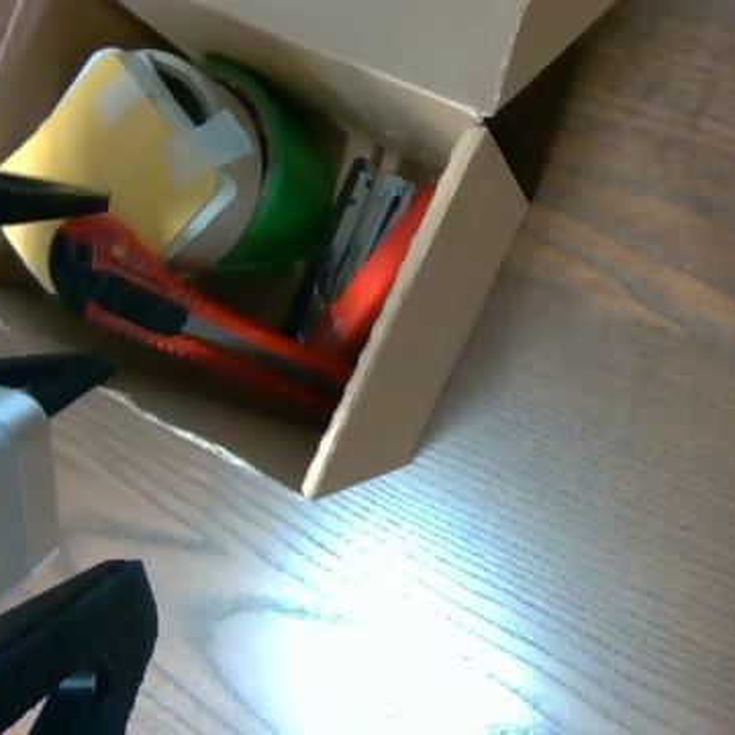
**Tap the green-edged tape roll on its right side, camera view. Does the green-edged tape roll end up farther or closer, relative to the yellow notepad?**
closer

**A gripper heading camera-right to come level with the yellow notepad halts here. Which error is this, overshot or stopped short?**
overshot

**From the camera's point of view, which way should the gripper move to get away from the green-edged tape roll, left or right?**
right

